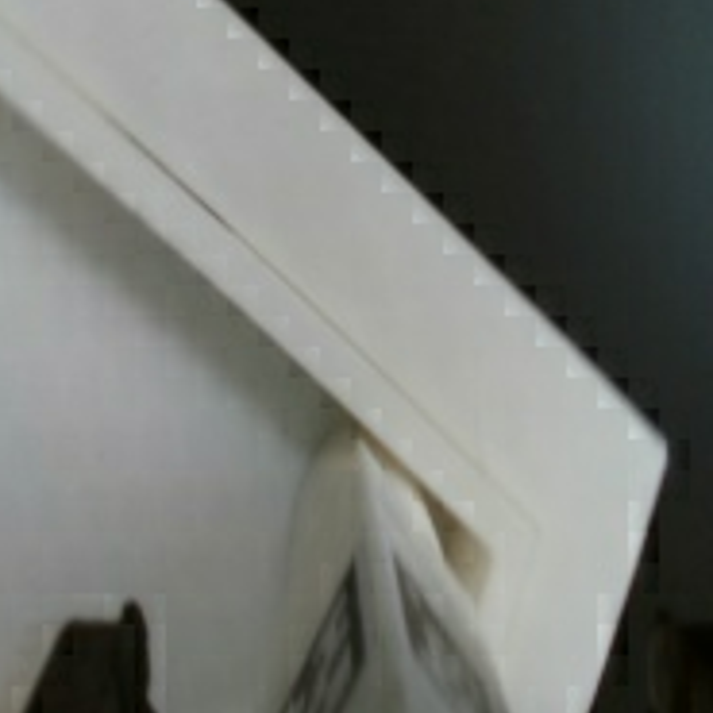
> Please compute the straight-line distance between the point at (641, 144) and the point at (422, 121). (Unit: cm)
Best guess: 5.4 cm.
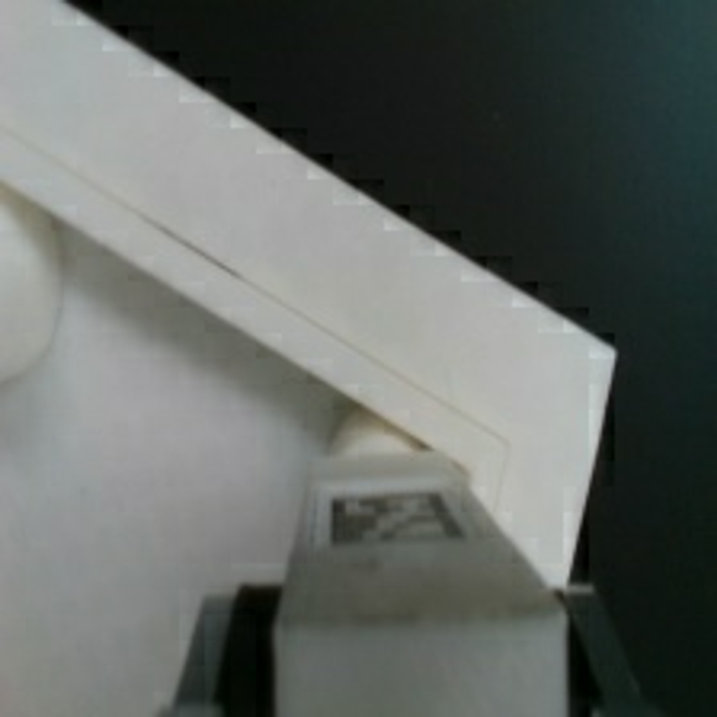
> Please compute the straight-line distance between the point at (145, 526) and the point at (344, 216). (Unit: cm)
Best guess: 8.4 cm.
